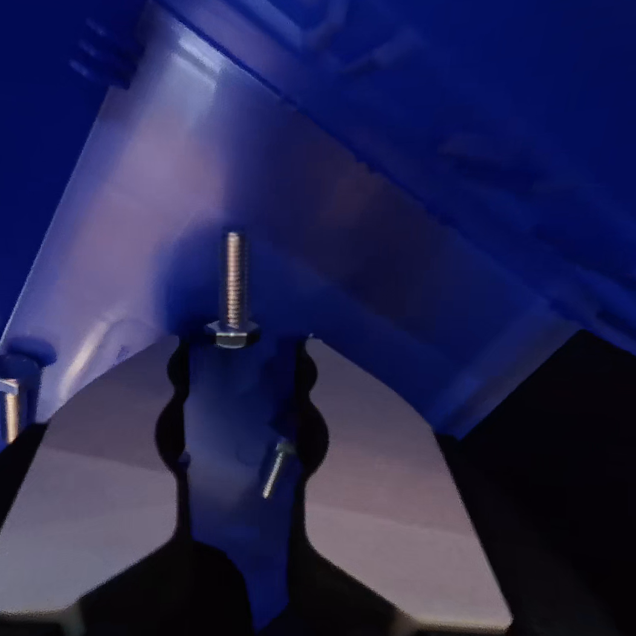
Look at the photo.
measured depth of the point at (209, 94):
4.8 inches
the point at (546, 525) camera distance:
4.4 inches
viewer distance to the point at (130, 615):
2.4 inches
